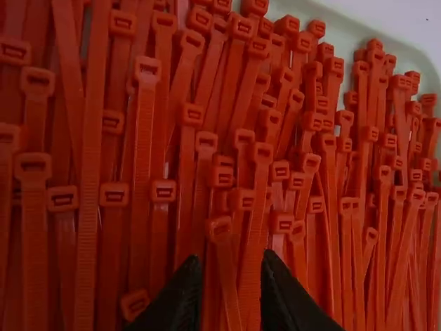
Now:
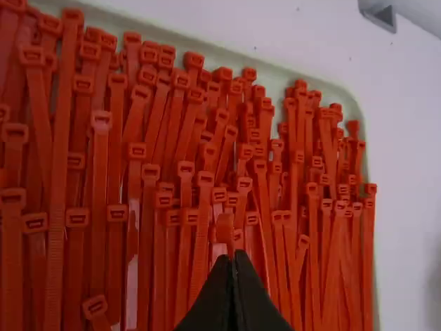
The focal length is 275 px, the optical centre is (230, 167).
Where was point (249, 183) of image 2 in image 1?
[317, 162]
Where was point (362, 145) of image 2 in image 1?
[440, 124]
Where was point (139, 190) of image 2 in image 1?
[192, 164]
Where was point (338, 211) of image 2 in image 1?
[414, 202]
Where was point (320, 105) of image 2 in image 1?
[394, 73]
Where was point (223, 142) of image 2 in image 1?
[287, 109]
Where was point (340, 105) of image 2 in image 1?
[418, 74]
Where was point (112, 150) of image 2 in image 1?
[157, 111]
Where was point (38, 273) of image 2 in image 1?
[67, 262]
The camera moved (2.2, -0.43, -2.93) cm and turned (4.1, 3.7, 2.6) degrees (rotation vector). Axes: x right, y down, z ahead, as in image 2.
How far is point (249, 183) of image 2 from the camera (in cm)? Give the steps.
Match in image 1: (317, 162)
Lens distortion: small
Corrected for the turn = (317, 162) rotated by (-4.1, -3.7, -2.6) degrees = (298, 178)
Shift in x = 298 - 249 = 49 px
Pixels from centre = 298 - 230 = 68 px
Depth = (focal length × move right - pixels from centre × move ahead) / shift = (275 × 2.2 - 68 × (-2.93)) / 49 = (605 - (-199.24)) / 49 = 804.24 / 49 = 16.4 cm
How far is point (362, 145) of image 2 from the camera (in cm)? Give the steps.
Match in image 1: (440, 124)
Lens distortion: small
Corrected for the turn = (440, 124) rotated by (-4.1, -3.7, -2.6) degrees = (410, 137)
Shift in x = 410 - 362 = 48 px
Pixels from centre = 410 - 230 = 180 px
Depth = (focal length × move right - pixels from centre × move ahead) / shift = (275 × 2.2 - 180 × (-2.93)) / 48 = (605 - (-527.4)) / 48 = 1132.4 / 48 = 23.6 cm
